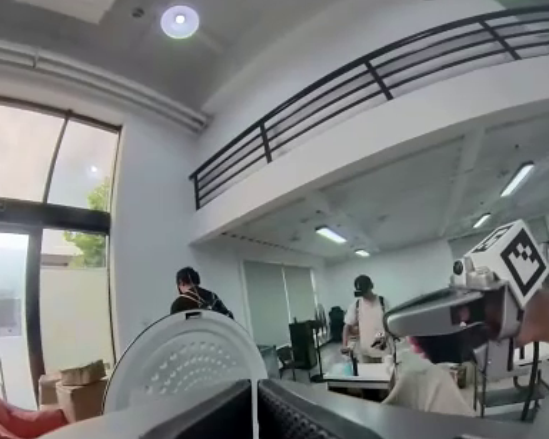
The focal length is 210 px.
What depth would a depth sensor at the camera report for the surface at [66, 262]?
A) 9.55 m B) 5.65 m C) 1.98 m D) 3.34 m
C
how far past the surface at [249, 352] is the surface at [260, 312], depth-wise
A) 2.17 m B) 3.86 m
B
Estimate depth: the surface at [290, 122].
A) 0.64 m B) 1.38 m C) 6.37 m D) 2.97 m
D
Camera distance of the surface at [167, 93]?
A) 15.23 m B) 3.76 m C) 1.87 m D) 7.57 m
B
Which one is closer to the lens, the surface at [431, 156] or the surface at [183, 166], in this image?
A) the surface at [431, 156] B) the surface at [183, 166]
A
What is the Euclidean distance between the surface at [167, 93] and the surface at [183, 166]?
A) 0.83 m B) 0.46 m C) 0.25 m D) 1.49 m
D
